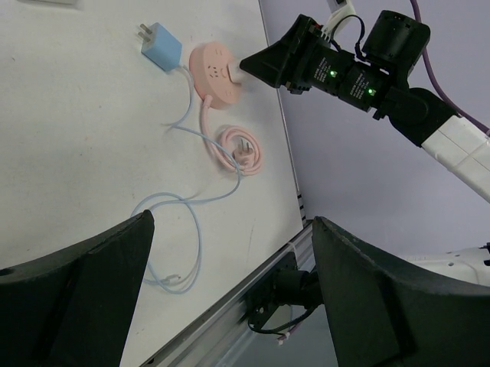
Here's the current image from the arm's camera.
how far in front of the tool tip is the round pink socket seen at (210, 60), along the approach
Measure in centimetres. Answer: approx. 36.8 centimetres
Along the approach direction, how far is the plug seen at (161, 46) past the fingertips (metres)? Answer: approx. 0.291 metres
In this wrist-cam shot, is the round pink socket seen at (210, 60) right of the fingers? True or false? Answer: false
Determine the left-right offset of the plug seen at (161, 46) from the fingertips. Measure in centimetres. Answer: left 10.2 centimetres
